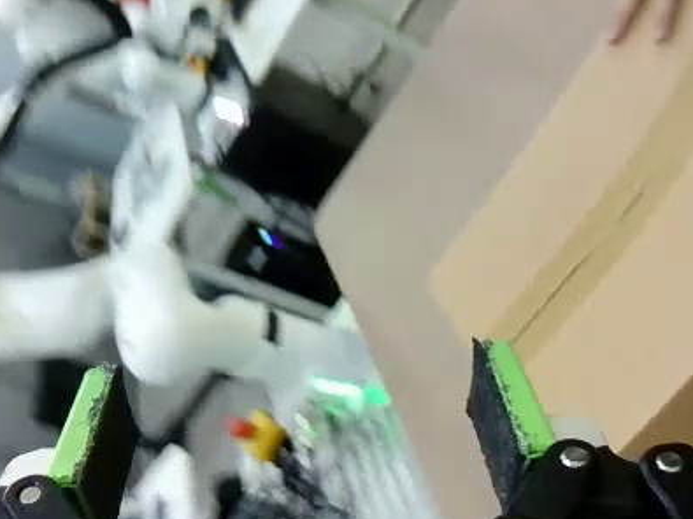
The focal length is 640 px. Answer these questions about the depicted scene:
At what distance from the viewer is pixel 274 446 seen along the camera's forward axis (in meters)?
1.038

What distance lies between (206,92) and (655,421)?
68.09 inches

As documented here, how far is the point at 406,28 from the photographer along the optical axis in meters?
2.486

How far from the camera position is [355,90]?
8.538 feet

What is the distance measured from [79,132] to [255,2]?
3203 mm

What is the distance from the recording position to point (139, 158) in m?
2.350

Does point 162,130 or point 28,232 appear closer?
point 162,130

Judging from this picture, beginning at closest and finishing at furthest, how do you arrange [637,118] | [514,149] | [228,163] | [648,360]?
[648,360], [637,118], [514,149], [228,163]

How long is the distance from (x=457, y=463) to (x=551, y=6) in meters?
0.522

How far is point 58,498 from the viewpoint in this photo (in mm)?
94

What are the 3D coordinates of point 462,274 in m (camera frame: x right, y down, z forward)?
(0.097, 0.013, 0.533)

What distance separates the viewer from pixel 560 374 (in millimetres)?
416

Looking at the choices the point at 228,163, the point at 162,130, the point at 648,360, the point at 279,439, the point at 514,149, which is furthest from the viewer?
the point at 162,130

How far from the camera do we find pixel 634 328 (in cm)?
38.1

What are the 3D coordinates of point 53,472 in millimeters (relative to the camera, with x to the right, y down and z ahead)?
(-53, 40, 105)

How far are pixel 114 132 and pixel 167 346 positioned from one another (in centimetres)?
421.5

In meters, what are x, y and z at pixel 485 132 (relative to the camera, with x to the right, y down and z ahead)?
(0.164, -0.147, 0.732)

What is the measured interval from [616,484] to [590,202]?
1.240 feet

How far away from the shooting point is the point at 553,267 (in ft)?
1.490

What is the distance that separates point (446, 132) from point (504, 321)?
0.380 m

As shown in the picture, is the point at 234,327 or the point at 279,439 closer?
the point at 234,327

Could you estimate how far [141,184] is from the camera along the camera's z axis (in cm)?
216.9
